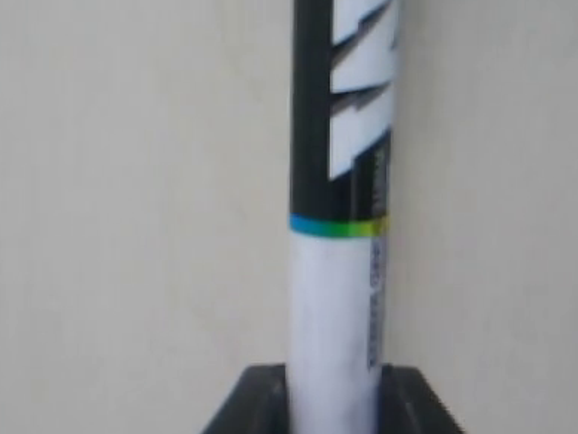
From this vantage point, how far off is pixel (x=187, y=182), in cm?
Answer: 15.2 cm
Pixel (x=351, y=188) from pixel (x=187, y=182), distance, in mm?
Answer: 64 mm
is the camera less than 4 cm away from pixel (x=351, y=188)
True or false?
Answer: False
